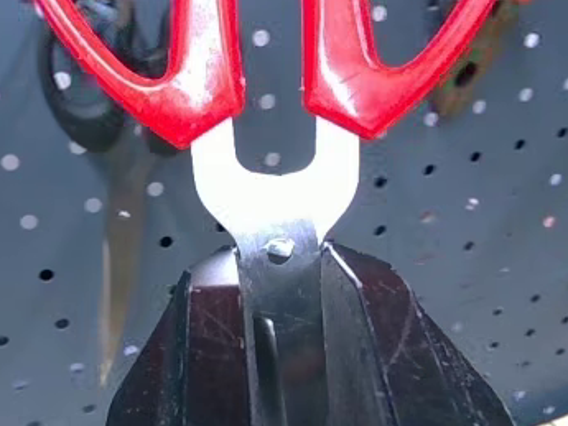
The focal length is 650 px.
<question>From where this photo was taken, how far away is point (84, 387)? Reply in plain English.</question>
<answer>Roughly 27.2 centimeters from the viewpoint.</answer>
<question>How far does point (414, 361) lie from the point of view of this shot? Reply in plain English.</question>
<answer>Maybe 7.3 centimeters.</answer>
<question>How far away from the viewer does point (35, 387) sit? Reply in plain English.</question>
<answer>It's roughly 26.3 centimeters from the lens.</answer>
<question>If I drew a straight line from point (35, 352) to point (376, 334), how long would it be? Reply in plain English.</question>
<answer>It's about 21.6 centimeters.</answer>
